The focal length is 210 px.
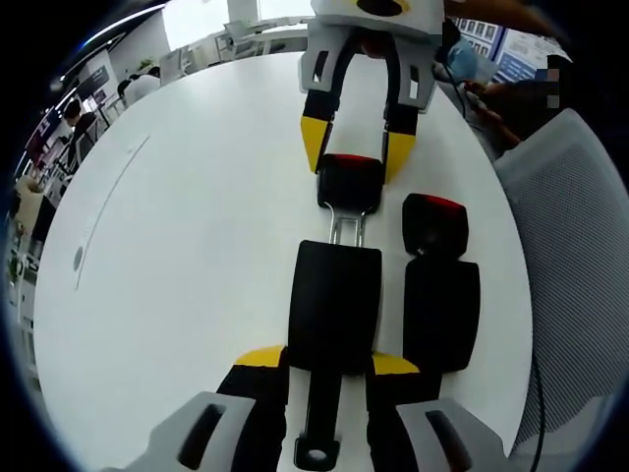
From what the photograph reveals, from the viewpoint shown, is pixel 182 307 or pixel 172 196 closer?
pixel 182 307

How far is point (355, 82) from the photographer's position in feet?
0.89

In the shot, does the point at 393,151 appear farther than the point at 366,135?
No

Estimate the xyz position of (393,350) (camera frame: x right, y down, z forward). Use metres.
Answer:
(0.048, 0.068, 0.125)

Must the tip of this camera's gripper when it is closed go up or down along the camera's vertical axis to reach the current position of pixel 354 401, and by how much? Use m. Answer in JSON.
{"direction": "down", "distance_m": 0.043}

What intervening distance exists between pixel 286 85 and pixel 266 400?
15.18 inches

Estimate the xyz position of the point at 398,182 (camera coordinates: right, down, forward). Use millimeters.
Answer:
(71, -64, 179)

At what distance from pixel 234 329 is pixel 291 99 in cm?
29.0

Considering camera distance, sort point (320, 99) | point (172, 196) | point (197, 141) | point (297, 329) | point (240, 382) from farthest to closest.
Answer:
1. point (197, 141)
2. point (172, 196)
3. point (320, 99)
4. point (297, 329)
5. point (240, 382)

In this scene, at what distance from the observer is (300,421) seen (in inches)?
4.13

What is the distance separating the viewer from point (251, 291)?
0.14 m

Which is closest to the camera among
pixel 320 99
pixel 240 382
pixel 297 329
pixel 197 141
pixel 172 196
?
pixel 240 382

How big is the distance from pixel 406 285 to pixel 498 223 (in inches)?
6.01

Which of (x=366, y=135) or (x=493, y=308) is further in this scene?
(x=366, y=135)

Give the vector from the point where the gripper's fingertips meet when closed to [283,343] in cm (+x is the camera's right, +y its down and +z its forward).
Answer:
(-2.9, 0.3, 1.1)

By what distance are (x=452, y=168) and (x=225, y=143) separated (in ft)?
0.86

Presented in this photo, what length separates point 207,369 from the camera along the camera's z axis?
0.380ft

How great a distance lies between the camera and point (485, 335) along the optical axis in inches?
4.94

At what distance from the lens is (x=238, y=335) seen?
12.7cm

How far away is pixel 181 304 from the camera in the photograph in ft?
0.43

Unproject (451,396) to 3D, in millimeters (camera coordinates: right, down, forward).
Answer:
(100, 113, 108)

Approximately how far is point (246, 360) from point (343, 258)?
0.07 metres

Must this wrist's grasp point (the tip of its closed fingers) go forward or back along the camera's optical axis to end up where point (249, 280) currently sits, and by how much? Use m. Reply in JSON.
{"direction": "forward", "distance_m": 0.026}

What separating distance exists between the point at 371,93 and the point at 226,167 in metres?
0.24

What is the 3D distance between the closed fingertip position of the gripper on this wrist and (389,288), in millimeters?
60

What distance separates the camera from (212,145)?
19.9 centimetres

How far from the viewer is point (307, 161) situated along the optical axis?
0.607ft
